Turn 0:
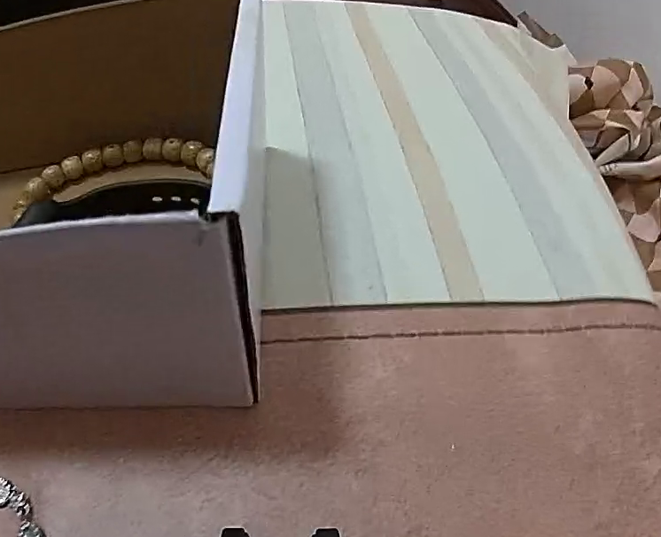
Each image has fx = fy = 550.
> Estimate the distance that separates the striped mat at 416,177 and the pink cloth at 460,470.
about 4.6 in
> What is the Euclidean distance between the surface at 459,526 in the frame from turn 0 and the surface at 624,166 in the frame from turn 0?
about 24.3 in
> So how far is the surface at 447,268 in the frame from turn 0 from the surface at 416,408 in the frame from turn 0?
about 2.1 in
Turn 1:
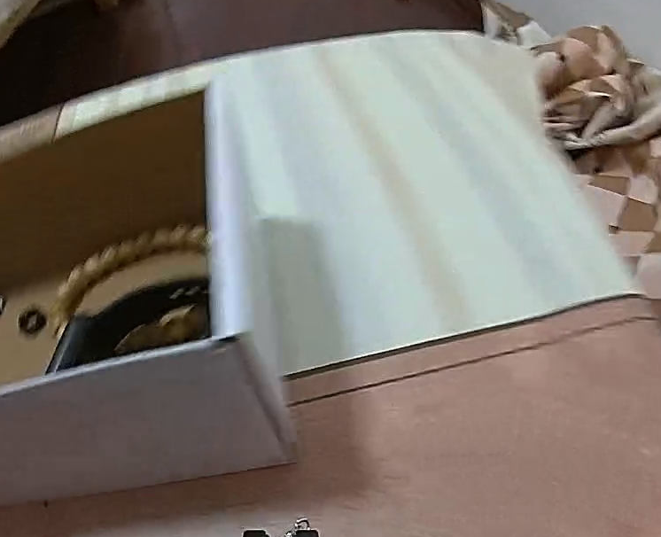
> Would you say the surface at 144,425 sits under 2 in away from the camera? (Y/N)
N
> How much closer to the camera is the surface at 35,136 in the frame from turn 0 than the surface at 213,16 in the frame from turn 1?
56.7 in
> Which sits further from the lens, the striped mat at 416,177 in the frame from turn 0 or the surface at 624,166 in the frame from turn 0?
the surface at 624,166 in the frame from turn 0
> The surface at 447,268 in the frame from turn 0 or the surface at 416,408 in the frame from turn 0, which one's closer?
the surface at 416,408 in the frame from turn 0
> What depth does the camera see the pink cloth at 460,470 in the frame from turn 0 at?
about 5.3 in
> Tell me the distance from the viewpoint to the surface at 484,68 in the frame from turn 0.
about 11.2 in
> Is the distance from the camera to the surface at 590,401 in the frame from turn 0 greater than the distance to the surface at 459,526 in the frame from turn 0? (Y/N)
Y
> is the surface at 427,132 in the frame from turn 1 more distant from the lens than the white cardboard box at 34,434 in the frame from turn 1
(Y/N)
Y
